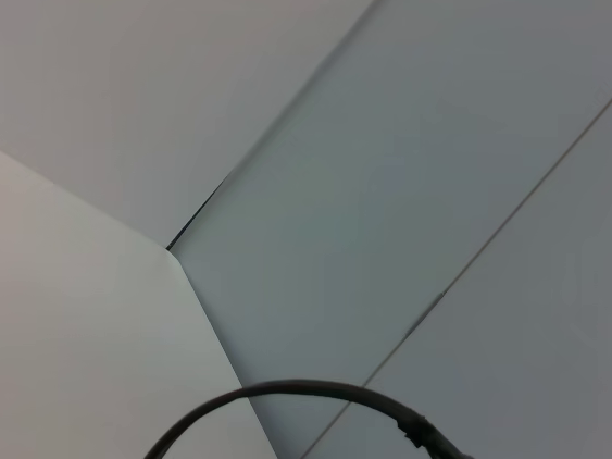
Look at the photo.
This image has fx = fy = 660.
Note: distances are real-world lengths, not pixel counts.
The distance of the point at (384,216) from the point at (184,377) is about 23.7 centimetres.
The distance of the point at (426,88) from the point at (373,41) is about 13.5 centimetres.
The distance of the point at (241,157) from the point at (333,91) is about 14.6 centimetres.
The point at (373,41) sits 77.6 centimetres from the camera.
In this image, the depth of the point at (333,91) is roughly 78.8 centimetres.
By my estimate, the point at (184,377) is 57.5 centimetres from the camera.
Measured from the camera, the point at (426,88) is 67.5 centimetres away.
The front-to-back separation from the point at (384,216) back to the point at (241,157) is 21.1 centimetres.
